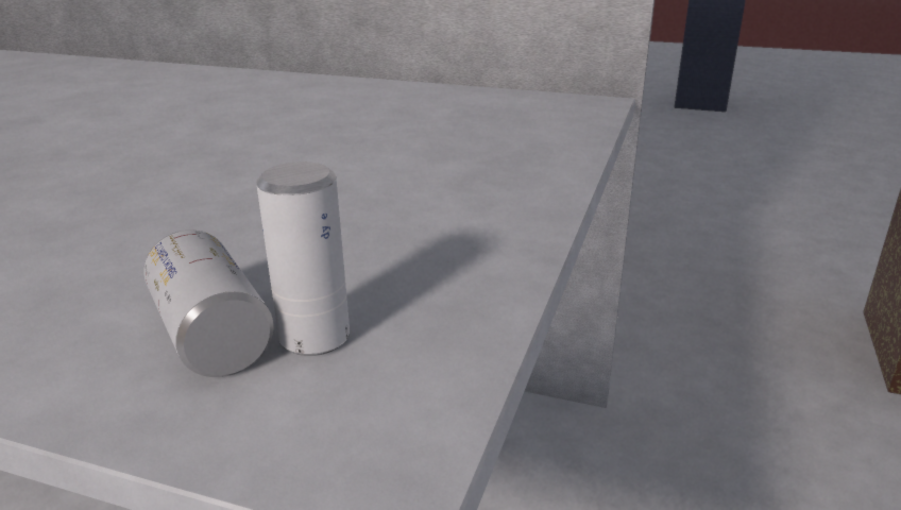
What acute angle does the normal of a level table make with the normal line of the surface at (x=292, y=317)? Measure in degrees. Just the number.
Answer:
90
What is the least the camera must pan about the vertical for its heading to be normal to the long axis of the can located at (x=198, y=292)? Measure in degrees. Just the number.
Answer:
59
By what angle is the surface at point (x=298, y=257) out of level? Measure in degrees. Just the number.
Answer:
90
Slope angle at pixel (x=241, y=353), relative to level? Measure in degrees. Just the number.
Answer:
90
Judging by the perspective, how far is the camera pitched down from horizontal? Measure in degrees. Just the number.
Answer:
28
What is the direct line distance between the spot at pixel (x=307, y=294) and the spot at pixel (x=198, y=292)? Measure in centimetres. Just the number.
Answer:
7
